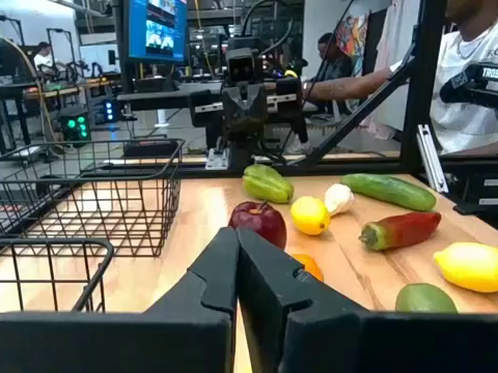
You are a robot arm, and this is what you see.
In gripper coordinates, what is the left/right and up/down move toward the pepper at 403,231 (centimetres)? 24.7cm right, 14.6cm down
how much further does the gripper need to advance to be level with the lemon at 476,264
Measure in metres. 0.199m
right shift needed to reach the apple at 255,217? Yes
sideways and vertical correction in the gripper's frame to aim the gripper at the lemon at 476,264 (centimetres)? 26.7cm right, 13.3cm down
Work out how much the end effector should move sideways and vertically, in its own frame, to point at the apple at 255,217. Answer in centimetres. 4.5cm right, 10.4cm down
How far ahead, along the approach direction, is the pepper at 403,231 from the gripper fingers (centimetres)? 29.7cm
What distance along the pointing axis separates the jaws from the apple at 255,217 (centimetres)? 25.2cm
